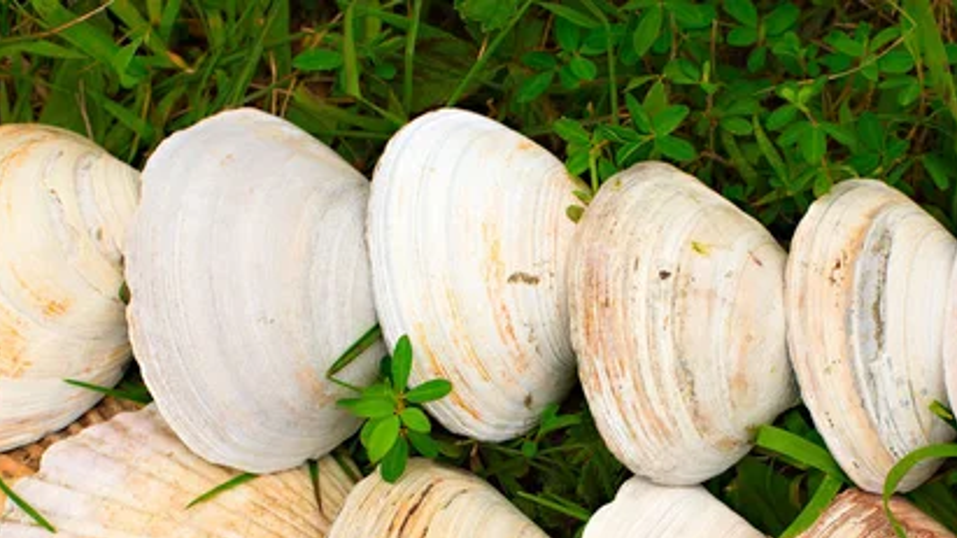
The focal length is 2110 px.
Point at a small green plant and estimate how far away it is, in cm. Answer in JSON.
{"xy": [397, 413], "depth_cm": 48.9}
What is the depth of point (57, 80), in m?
0.547
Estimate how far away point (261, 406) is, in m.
0.492
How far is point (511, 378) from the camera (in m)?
0.495
